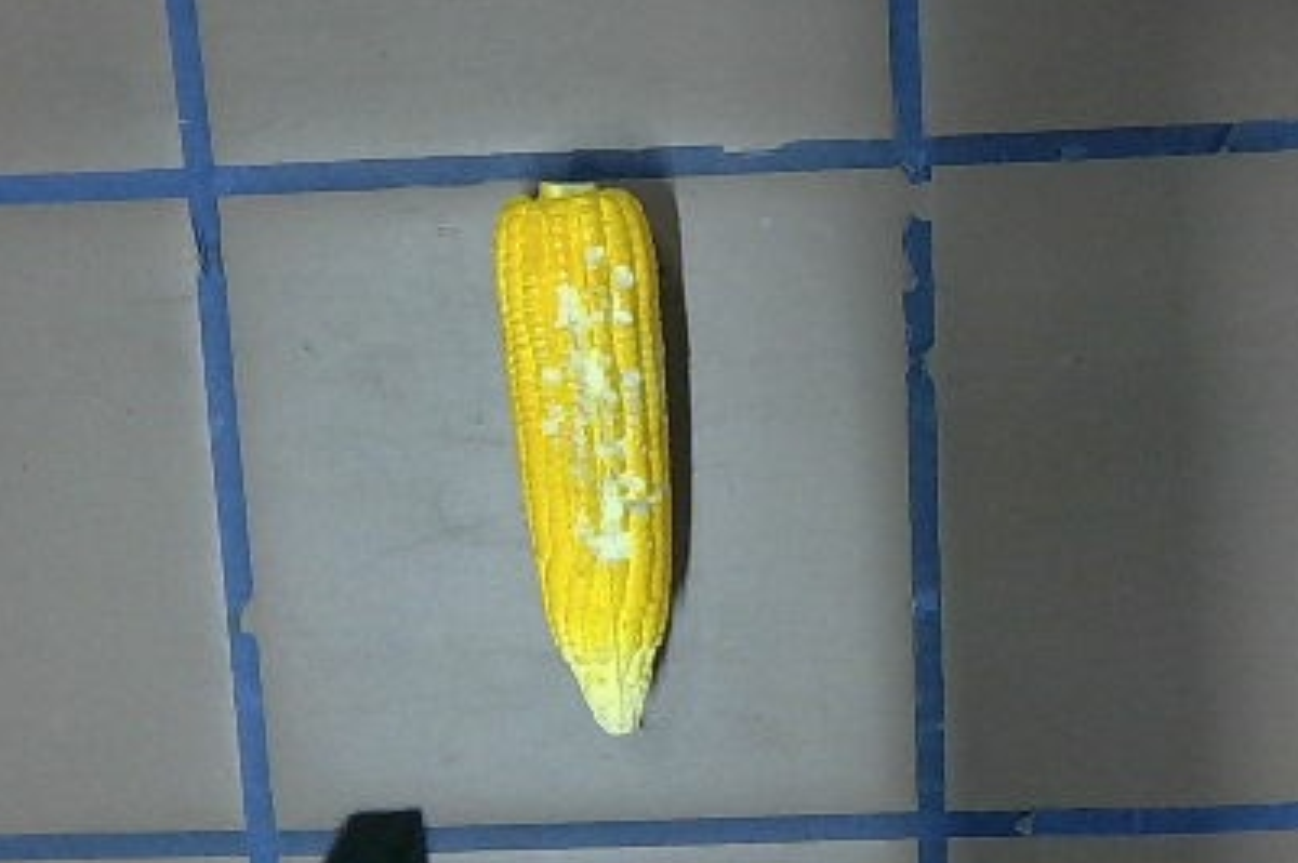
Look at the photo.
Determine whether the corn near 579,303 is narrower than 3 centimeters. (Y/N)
N
